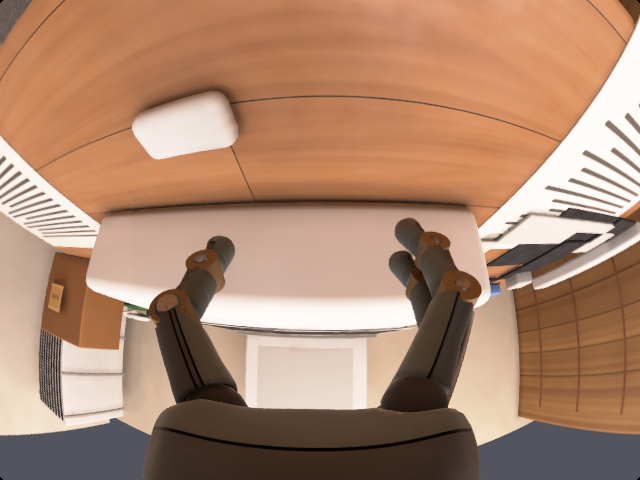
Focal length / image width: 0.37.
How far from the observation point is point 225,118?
0.14m

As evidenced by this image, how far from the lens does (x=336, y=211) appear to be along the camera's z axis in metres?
0.26

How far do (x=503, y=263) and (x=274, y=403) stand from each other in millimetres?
966

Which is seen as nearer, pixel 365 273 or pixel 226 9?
pixel 226 9

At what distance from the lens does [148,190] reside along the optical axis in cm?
24.5

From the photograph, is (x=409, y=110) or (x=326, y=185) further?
(x=326, y=185)

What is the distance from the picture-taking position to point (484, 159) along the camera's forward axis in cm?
19.3

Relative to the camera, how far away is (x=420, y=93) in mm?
140

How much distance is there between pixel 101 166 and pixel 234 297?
0.23m

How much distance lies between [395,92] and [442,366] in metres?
0.17

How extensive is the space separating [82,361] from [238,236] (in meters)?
1.25

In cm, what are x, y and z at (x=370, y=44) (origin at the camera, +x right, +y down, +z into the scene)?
(3.1, -11.9, 11.0)

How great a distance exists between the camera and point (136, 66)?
0.338ft

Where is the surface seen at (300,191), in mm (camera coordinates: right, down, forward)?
(-22, -53, 260)

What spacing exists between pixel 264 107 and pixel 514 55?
0.19 meters

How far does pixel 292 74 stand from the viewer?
0.13 m

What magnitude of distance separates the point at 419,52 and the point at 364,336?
0.98 metres

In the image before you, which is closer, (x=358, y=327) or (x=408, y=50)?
(x=408, y=50)

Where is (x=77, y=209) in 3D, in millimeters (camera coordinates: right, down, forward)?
(-425, -53, 264)

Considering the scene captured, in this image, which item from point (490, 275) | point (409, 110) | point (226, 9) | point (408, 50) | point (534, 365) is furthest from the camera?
point (534, 365)

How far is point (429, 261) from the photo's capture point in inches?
3.34

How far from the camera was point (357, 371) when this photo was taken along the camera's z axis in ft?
2.89

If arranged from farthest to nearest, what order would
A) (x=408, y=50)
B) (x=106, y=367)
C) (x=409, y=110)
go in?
1. (x=106, y=367)
2. (x=409, y=110)
3. (x=408, y=50)
